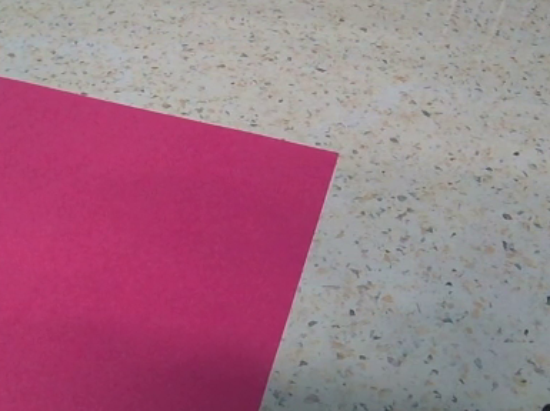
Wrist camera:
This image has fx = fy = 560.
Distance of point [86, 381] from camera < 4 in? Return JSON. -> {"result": false}
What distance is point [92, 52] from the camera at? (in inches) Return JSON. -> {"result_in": 11.4}
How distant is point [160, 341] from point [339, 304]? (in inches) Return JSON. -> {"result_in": 2.5}
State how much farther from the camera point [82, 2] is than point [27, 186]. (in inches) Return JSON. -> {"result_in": 3.8}
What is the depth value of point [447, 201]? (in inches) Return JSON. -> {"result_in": 9.2}
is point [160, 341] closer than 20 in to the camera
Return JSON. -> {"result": true}
